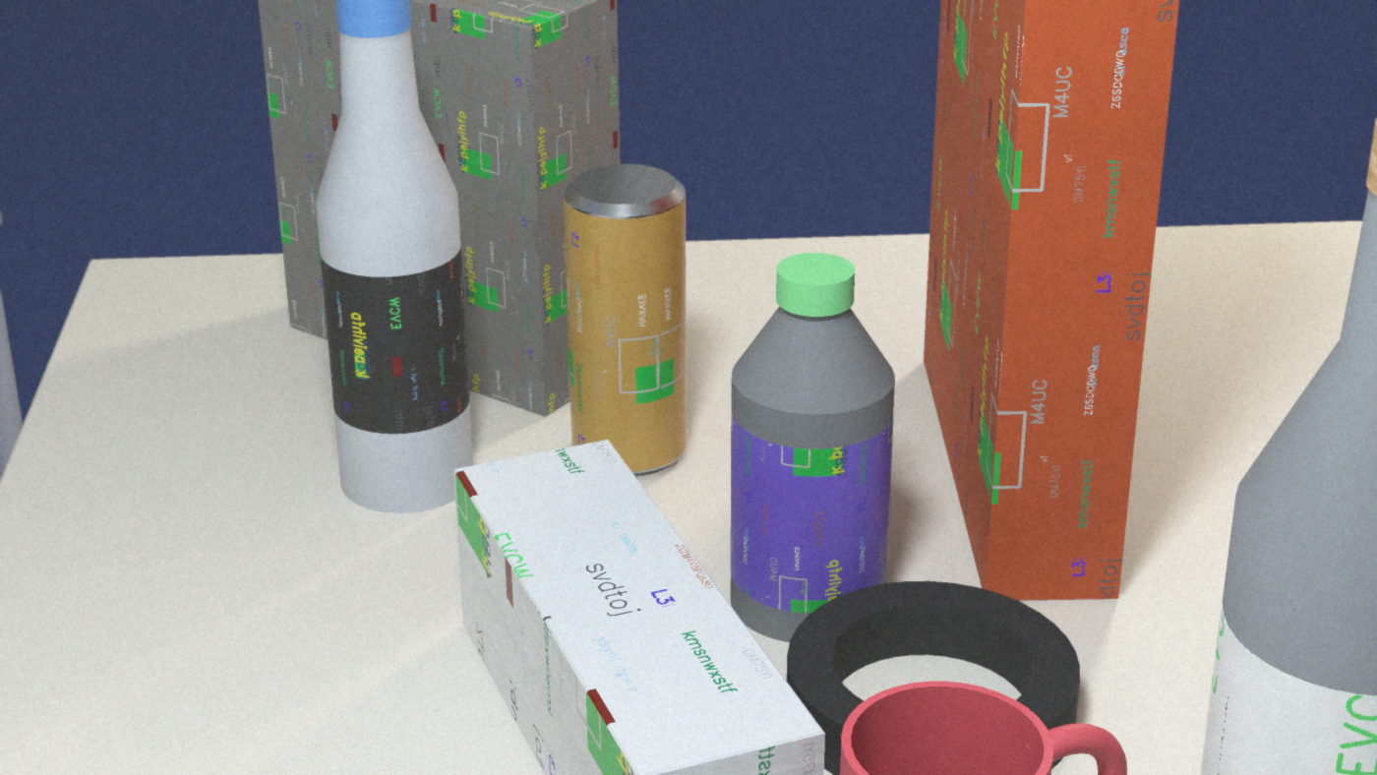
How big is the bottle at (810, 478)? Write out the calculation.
Real size ~ 14.5 cm
Endpoints: (807, 615), (816, 252)
Size in pixels = sqrt((816 - 807)**2 + (615 - 252)**2) = 363 px
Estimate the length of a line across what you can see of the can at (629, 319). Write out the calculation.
Real size ~ 5.2 cm
Endpoints: (567, 320), (685, 319)
Size in pixels = sqrt((685 - 567)**2 + (320 - 319)**2) = 118 px
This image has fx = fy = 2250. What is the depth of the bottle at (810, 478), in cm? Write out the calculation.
Depth = focal length * real size / size in pixels = 2250 * 14.5 / 363 = 89.9 cm
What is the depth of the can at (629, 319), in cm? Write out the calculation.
Depth = focal length * real size / size in pixels = 2250 * 5.2 / 118 = 99.2 cm
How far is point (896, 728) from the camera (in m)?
0.749
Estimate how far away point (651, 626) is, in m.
0.782
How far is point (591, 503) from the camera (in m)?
0.856
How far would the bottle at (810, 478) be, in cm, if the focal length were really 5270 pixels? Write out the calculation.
Depth = focal length * real size / size in pixels = 5270 * 14.5 / 363 = 210.5 cm
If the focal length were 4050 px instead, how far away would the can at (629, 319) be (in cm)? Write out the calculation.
Depth = focal length * real size / size in pixels = 4050 * 5.2 / 118 = 178.5 cm
